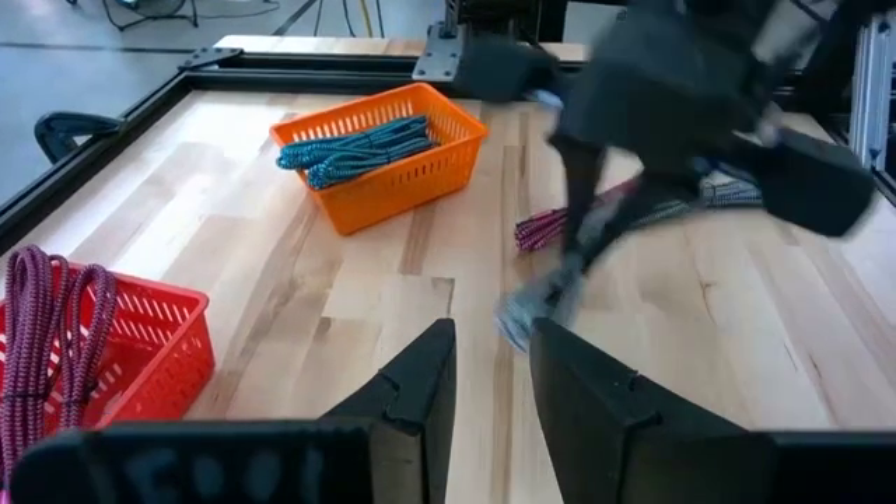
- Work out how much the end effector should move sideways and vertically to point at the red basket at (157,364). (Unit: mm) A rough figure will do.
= left: 156, down: 71
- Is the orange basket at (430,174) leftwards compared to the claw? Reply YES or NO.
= YES
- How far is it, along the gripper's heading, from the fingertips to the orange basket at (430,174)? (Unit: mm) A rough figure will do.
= 268
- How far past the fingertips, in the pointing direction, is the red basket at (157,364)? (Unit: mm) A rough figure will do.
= 94
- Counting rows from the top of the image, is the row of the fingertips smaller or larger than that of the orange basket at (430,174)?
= larger
